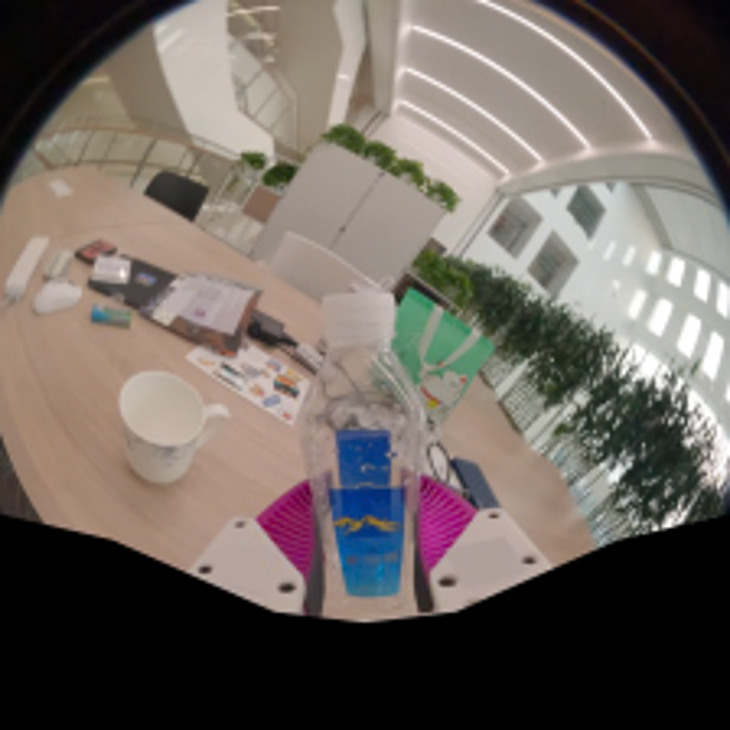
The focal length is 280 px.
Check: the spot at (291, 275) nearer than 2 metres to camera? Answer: yes
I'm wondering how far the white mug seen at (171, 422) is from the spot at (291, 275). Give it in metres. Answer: 0.9
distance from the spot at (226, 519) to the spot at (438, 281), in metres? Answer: 3.2
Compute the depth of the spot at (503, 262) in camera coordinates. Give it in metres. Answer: 5.8
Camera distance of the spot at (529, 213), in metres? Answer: 5.3
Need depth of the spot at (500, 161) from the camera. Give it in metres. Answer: 5.5
